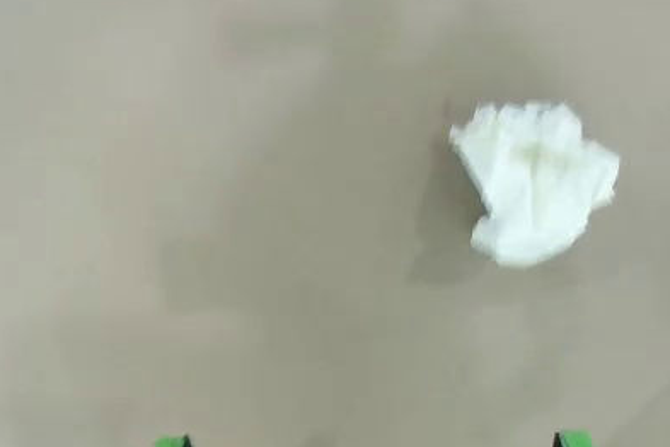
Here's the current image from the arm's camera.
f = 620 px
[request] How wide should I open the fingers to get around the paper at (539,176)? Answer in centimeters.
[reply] About 4.5 centimeters, judging by the image.
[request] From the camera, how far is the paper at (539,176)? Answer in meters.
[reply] It's roughly 0.188 meters from the lens.
